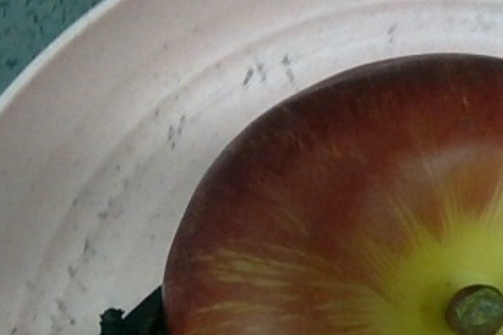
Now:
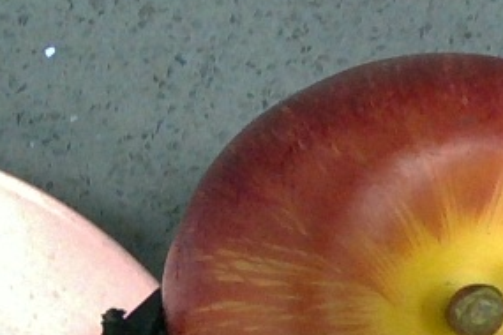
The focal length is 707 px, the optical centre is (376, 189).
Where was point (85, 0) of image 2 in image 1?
out of view
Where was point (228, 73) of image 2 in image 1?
out of view
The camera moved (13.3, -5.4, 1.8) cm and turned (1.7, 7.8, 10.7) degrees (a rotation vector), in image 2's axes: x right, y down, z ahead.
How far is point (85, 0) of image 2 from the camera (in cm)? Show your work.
In image 1: out of view, so can't triangulate
Depth by eye: about 20.6 cm
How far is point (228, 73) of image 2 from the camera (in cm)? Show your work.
In image 1: out of view, so can't triangulate
Depth by eye: about 20.2 cm
